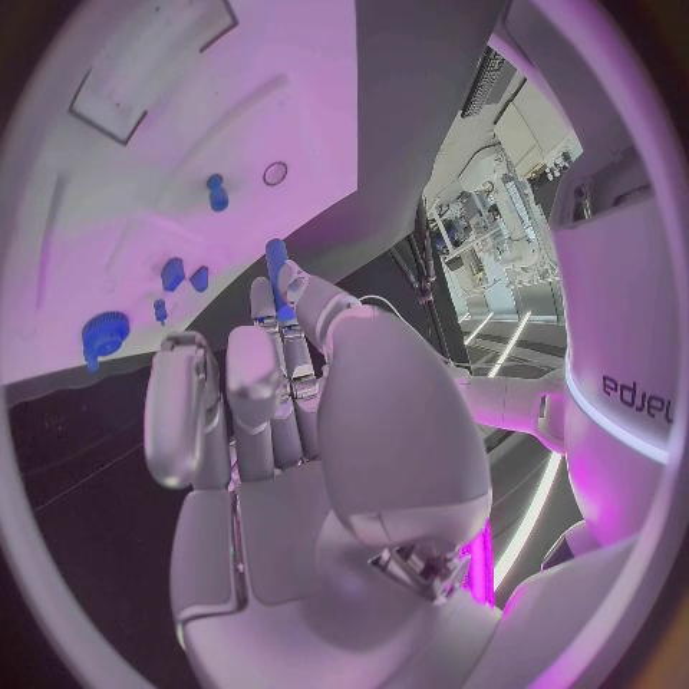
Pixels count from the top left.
Q: depth of the spot at pixel <302, 221>
Give it in mm.
A: 230 mm
Q: What's the camera depth reading for the spot at pixel <425, 273>, in mm?
A: 624 mm
Q: Is the spot at pixel <306, 221> less than 570 mm away from where the picture was taken? Write 1 for yes and 0 for no.
A: 1
Q: Going by depth from the camera, is the spot at pixel <454, 345> the nearer one relative to the spot at pixel <277, 227>? Write 1 for yes and 0 for no.
A: 0
